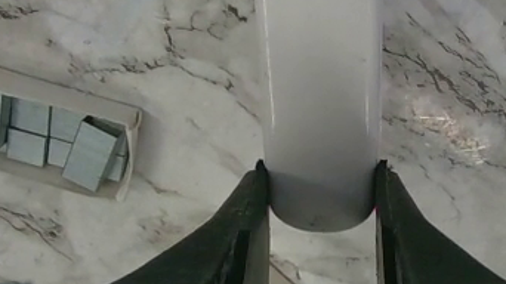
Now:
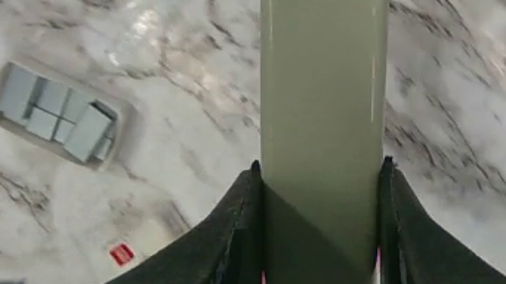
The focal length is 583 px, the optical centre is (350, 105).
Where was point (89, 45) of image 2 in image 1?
[61, 35]
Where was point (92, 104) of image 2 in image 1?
[86, 120]
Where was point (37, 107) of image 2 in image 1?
[14, 128]
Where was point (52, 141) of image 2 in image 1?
[47, 166]
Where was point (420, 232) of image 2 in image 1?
on the gripper
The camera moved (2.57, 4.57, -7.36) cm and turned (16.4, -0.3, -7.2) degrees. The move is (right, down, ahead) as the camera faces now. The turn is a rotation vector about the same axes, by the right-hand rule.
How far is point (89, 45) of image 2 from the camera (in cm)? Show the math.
In image 1: (61, 35)
Lens distortion: small
Without the rotation = (61, 35) rotated by (-16.4, 0.3, 7.2) degrees = (66, 167)
Parallax in y = 167 − 45 = 122 px
Pixels from centre = 167 − 105 = 62 px
Depth = (focal length × move down − pixels from centre × move ahead) / parallax = (583 × 4.57 − 62 × (-7.36)) / 122 = (2664.31 − (-456.32)) / 122 = 3120.63 / 122 = 25.6 cm
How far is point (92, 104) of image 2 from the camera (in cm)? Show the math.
In image 1: (86, 120)
Lens distortion: small
Without the rotation = (86, 120) rotated by (-16.4, 0.3, 7.2) degrees = (68, 257)
Parallax in y = 257 − 104 = 153 px
Pixels from centre = 257 − 105 = 152 px
Depth = (focal length × move down − pixels from centre × move ahead) / parallax = (583 × 4.57 − 152 × (-7.36)) / 153 = (2664.31 − (-1118.72)) / 153 = 3783.03 / 153 = 24.7 cm
